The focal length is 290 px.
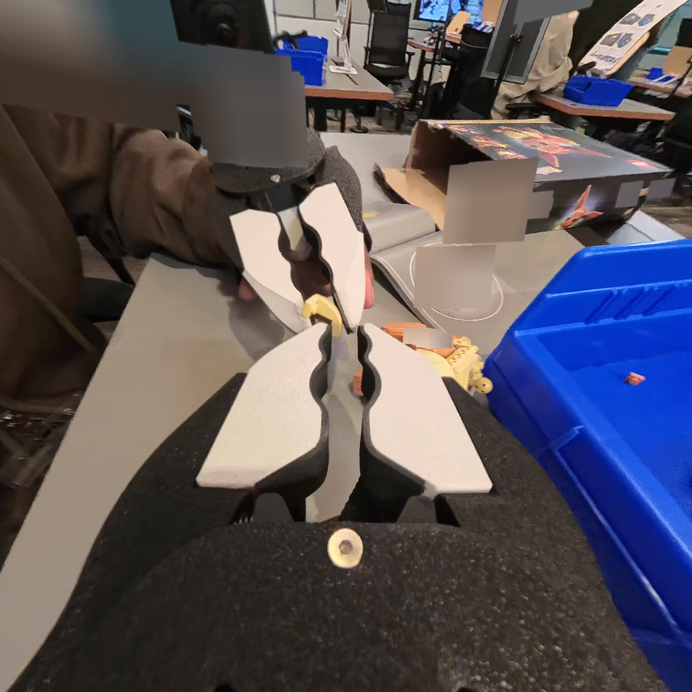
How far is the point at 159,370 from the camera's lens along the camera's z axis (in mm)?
232

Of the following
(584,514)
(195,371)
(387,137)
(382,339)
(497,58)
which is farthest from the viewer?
(497,58)

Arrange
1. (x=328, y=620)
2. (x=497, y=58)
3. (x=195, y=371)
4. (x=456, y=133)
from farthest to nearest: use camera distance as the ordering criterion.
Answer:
(x=497, y=58)
(x=456, y=133)
(x=195, y=371)
(x=328, y=620)

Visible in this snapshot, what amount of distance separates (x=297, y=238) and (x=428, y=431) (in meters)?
0.166

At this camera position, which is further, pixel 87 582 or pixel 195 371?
pixel 195 371

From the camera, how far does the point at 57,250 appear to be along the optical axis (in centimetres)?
25.5

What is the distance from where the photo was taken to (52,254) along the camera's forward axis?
0.811ft

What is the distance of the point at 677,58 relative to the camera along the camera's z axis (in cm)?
296.1

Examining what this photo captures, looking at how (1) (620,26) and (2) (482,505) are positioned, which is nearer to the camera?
(2) (482,505)

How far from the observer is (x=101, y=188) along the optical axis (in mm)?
302

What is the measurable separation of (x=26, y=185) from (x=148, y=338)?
0.147 metres

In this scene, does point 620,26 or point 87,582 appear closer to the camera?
point 87,582

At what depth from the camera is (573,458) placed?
14.5 centimetres

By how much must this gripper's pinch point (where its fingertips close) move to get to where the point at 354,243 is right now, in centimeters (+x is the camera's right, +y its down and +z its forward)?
(0.5, -4.7, 1.3)

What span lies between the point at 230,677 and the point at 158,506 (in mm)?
33

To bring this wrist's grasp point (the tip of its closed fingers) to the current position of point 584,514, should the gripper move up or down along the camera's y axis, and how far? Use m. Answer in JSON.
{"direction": "down", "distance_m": 0.092}

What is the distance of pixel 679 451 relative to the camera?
18.6 cm

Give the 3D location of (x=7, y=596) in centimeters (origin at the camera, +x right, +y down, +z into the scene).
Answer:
(-16.6, 12.3, 14.3)

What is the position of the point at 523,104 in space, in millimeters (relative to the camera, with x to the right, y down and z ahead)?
(1141, -1553, 1866)

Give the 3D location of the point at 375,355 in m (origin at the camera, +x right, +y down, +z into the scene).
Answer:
(0.011, 0.004, 0.105)

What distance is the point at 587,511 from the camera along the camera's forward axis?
0.460 feet

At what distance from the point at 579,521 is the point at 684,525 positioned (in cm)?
4.1

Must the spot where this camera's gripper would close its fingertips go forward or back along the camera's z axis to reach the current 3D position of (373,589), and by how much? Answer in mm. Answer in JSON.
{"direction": "back", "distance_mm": 99}

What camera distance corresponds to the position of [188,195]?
0.277 m

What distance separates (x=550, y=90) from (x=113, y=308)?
2.776 m

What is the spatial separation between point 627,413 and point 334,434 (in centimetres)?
20.5

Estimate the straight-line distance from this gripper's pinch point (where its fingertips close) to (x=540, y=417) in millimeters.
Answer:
121
